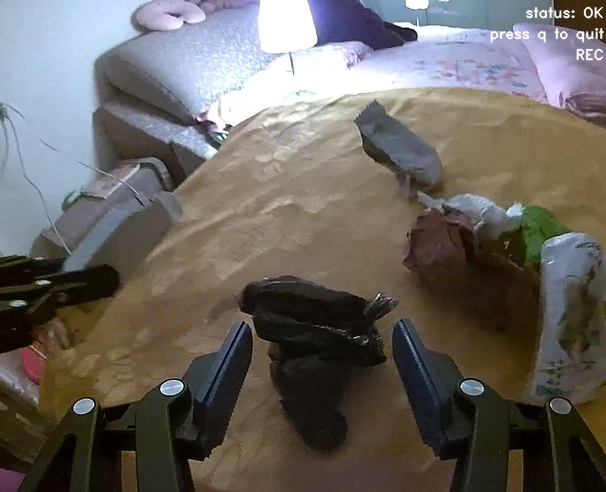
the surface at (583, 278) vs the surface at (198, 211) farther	surface at (198, 211)
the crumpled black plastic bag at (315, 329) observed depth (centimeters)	13
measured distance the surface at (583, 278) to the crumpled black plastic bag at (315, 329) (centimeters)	11
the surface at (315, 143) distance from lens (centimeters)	30
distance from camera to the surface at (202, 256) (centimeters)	22
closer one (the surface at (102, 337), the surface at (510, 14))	surface at (102, 337)
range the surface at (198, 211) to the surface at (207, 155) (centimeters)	75
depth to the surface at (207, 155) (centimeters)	94
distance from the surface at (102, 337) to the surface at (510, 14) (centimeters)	383
